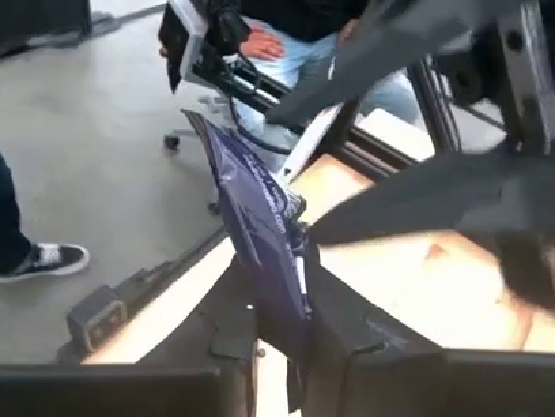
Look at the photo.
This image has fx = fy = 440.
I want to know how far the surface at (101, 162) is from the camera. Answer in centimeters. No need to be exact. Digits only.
170
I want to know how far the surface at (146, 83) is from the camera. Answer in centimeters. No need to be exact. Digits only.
213
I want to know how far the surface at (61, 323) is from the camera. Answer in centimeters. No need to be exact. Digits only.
124
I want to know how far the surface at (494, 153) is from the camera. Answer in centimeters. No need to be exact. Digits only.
14
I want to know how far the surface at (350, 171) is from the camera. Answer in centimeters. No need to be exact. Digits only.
68
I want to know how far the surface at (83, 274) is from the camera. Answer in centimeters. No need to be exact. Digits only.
136
